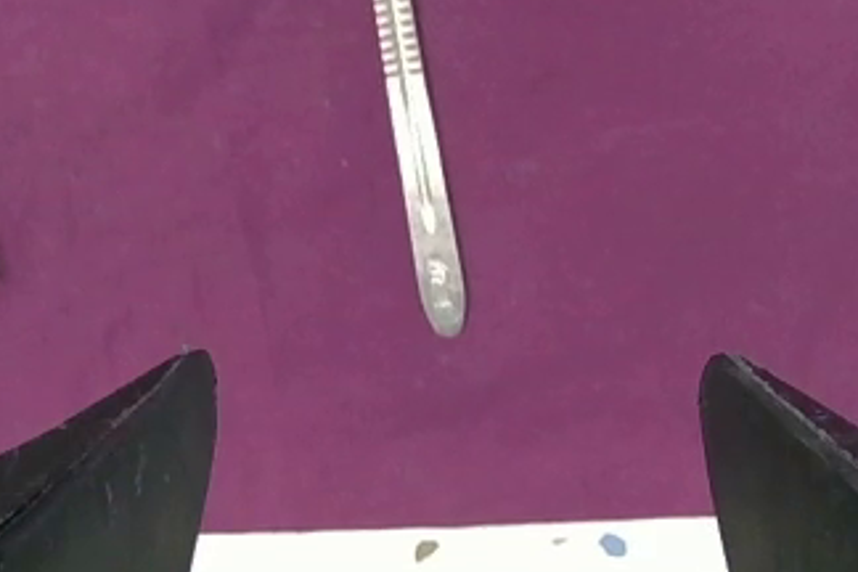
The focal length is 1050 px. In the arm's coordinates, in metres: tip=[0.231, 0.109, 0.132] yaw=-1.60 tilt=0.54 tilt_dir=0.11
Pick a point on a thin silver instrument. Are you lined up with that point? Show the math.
Thin silver instrument: at (440, 284)
Going straight down, the gripper lands at: (503, 165)
Error right in the image ~ -0.017 m
Error up in the image ~ -0.034 m
Image right, in the arm's axes = (cos(yaw), sin(yaw)) = (cos(-1.60), sin(-1.60)) = (-0.029, -1.000)
Image up, in the arm's axes = (-sin(yaw), cos(yaw)) = (1.000, -0.029)
Move = error right * image right + error up * image up = -0.017 * (-0.029, -1.000) + (-0.034) * (1.000, -0.029) = (-0.034, 0.018) m
Goal = tip + move = (0.231, 0.109) + (-0.034, 0.018) = (0.197, 0.127) m
Distance to move = sqrt((-0.034)**2 + 0.018**2) = 0.038 m
Lined up (within 0.02 m)? 0.038 >= 0.02, so no
